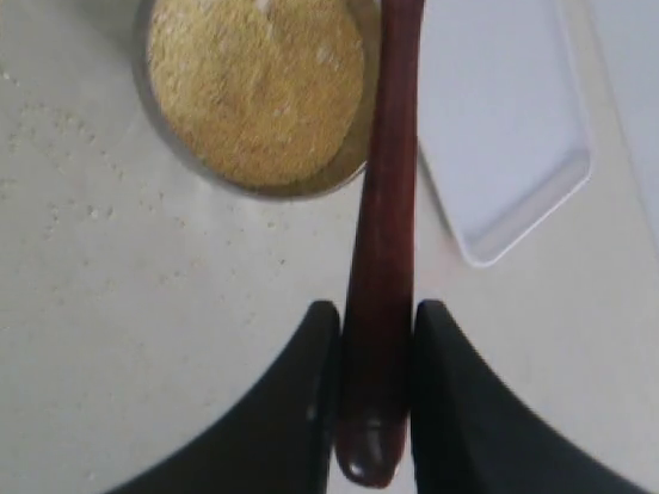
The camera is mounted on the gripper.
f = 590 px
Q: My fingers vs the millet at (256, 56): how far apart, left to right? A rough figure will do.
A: left 6 centimetres
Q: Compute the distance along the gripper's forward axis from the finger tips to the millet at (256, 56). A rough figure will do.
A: 21 centimetres
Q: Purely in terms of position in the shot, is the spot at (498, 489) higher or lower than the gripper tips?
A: lower
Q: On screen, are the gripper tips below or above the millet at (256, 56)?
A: below
